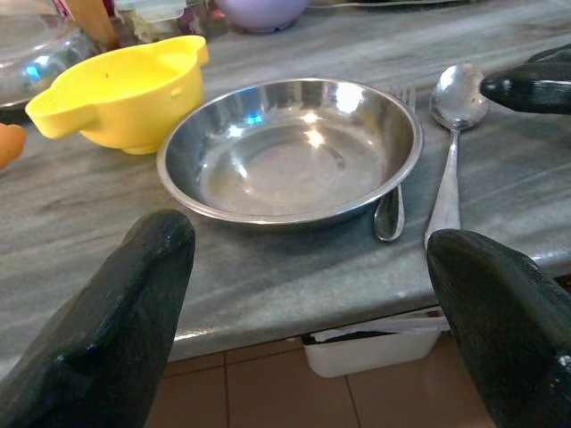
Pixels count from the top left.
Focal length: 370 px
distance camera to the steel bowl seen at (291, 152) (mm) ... 250
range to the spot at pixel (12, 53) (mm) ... 316
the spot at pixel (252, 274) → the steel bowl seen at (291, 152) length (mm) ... 101
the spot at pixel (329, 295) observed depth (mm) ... 170
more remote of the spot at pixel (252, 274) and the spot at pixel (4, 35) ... spot at pixel (4, 35)
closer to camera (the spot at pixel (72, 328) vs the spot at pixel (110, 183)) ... spot at pixel (72, 328)
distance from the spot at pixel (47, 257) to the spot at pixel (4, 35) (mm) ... 255
